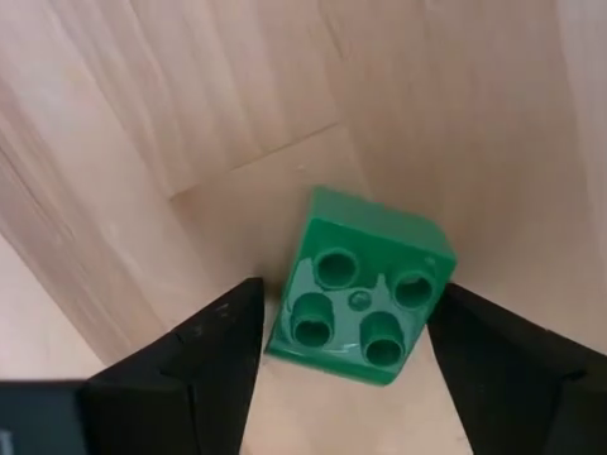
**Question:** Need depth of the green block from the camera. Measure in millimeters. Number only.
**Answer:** 89

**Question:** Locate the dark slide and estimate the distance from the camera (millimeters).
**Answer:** no dark slide in this image

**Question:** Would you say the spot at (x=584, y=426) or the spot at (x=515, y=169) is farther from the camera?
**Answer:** spot at (x=515, y=169)

